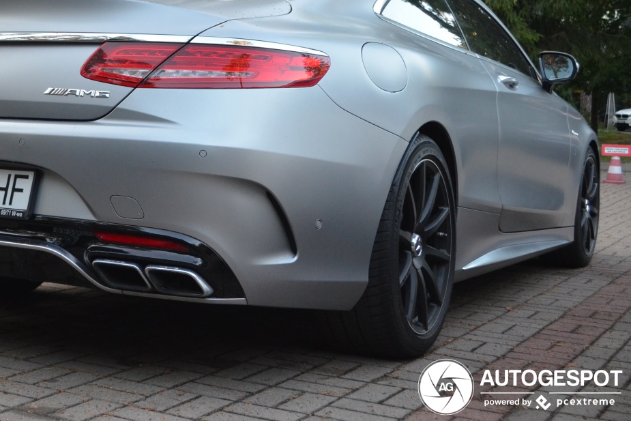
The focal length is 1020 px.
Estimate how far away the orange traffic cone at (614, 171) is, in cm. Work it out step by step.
Endpoints: (614, 155), (614, 183)
True size ≈ 37.6 cm
Apparent size = 183 - 155 = 28 px
Distance = focal length × true size / apparent size = 1020 × 37.6 / 28 = 1369.7 cm
